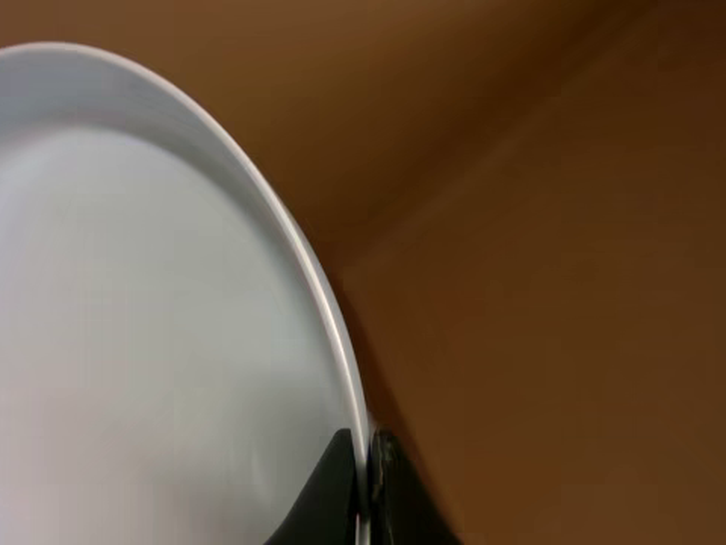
which nearer point <427, 376> or point <335, 194> = point <335, 194>
camera depth of point <269, 303> = 12 cm
point <608, 41> distance from point <427, 376> = 48 cm
